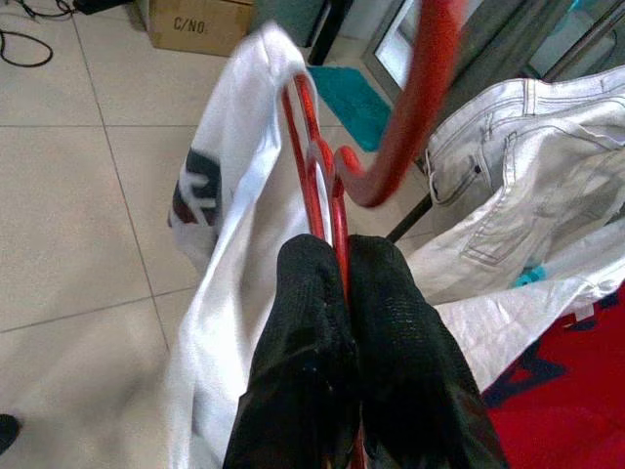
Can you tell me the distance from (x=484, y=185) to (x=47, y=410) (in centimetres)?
81.2

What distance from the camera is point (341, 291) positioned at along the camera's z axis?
72 mm

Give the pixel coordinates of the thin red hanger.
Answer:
(311, 172)

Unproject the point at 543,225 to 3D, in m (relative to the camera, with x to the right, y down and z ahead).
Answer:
(0.287, -0.005, 0.481)

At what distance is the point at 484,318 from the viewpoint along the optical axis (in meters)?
0.33

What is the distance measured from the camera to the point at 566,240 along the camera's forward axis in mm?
542

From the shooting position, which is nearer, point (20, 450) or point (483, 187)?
point (483, 187)

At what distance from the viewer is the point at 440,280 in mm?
404

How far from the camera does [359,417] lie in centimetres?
6.3

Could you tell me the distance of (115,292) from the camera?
0.88m

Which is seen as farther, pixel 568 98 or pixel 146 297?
pixel 146 297

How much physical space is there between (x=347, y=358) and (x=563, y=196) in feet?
1.62

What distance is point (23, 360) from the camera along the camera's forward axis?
742 mm

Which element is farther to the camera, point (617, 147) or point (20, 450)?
point (20, 450)

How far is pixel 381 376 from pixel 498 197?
326 mm

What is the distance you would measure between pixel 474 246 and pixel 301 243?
0.34 m

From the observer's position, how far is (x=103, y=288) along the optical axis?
87.0 cm

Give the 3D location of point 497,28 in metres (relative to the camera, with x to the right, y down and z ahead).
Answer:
(0.586, -0.625, 1.225)
